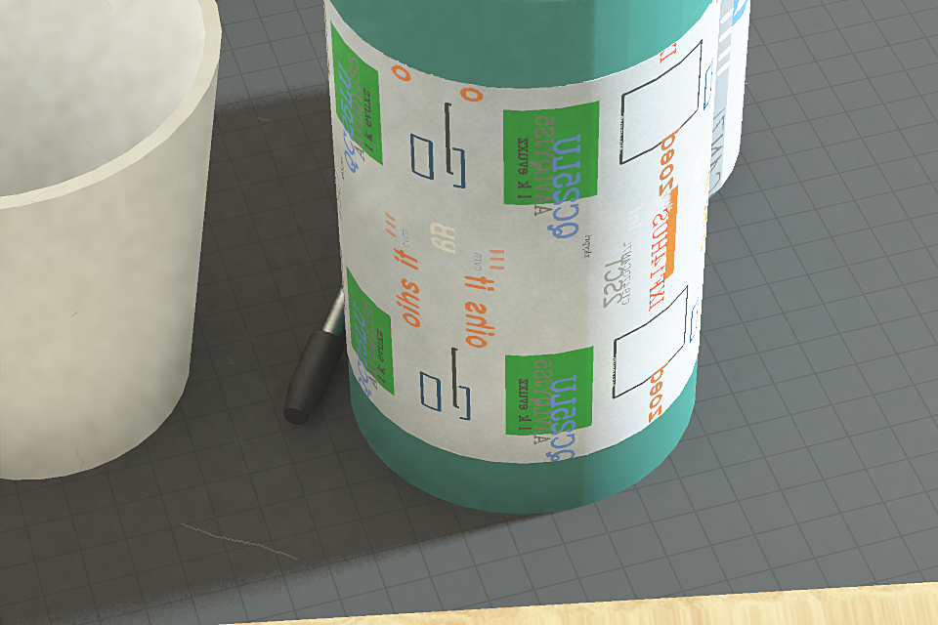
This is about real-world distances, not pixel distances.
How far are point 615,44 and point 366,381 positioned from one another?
0.107 metres

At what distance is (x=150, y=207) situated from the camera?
0.510m

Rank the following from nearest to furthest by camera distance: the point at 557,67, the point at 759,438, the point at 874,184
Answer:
the point at 557,67 → the point at 759,438 → the point at 874,184

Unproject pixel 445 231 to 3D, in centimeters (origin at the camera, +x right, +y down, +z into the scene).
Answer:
(-0.4, -1.4, 50.0)

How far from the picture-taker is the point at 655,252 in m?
0.512

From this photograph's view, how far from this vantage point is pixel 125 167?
1.625ft

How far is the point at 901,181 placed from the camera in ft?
2.010

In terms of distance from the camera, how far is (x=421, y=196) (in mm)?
496

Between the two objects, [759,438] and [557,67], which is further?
[759,438]

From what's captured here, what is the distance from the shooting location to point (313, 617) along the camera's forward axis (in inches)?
21.02

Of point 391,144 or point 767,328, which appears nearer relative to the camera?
point 391,144

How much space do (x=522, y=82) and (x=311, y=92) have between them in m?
0.171

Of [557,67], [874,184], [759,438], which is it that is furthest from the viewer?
[874,184]

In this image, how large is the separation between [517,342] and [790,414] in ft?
0.252

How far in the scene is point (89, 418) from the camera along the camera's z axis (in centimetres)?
54.6

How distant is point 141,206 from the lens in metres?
0.507

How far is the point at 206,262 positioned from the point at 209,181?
0.081ft

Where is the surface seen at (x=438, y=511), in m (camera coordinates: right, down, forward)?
(-0.006, 0.038, 0.551)

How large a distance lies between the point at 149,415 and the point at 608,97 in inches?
5.18

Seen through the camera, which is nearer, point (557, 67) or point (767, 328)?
point (557, 67)

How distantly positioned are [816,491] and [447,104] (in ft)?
0.409

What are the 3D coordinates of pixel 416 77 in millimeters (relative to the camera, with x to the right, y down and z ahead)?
(-9, -39, 476)

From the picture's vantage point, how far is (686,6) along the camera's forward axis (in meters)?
0.476
